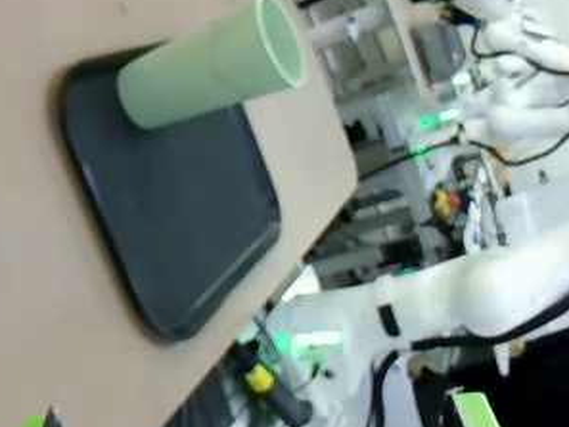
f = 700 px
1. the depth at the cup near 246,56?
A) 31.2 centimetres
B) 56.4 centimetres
B)
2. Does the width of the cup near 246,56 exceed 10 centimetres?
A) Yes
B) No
B)
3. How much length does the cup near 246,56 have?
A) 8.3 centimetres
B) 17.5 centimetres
B)
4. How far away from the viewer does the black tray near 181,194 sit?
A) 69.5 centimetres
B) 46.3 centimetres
A)
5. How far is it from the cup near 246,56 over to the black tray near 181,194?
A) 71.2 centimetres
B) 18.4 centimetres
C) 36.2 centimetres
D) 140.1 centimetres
B)
